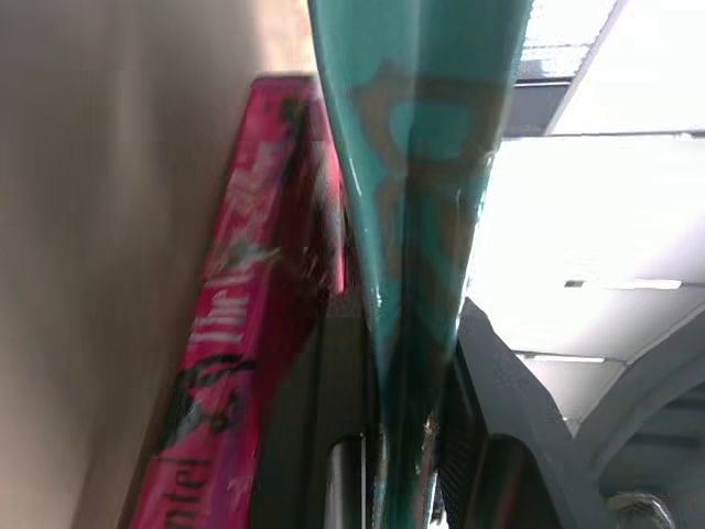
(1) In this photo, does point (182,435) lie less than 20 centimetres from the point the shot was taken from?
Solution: Yes.
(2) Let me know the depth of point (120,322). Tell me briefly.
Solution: Looks like 9.3 centimetres.
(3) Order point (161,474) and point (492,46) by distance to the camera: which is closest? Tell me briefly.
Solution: Looks like point (492,46).
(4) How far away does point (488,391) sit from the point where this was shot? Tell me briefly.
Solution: Roughly 6.2 centimetres from the viewpoint.
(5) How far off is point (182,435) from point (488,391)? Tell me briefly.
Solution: About 7.1 centimetres.
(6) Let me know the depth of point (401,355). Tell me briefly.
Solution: 6.9 centimetres or so.
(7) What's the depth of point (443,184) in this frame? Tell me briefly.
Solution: I'd estimate 6.3 centimetres.
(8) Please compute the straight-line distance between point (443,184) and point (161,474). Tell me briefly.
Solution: 8.6 centimetres
